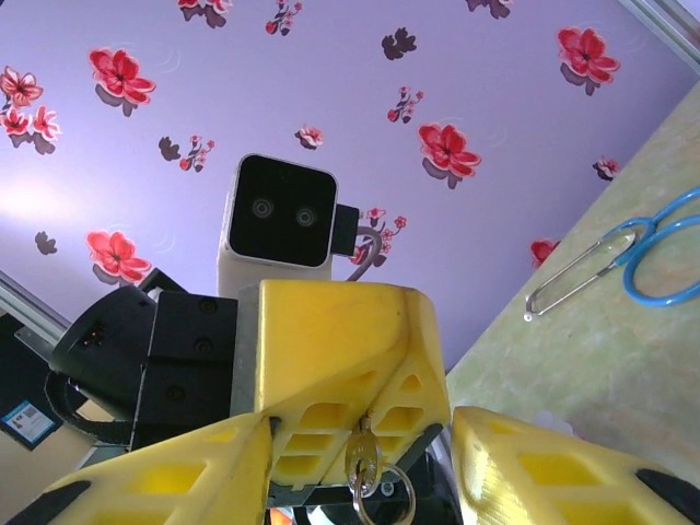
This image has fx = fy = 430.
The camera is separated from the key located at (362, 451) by 9.7 cm.
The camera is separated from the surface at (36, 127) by 68.7 cm.
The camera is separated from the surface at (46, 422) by 71.6 cm.
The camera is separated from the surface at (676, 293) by 38.0 cm.
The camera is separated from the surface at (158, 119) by 69.3 cm.
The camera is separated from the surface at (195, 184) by 70.5 cm.
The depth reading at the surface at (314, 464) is 10.6 cm.
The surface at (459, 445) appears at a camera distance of 8.5 cm.
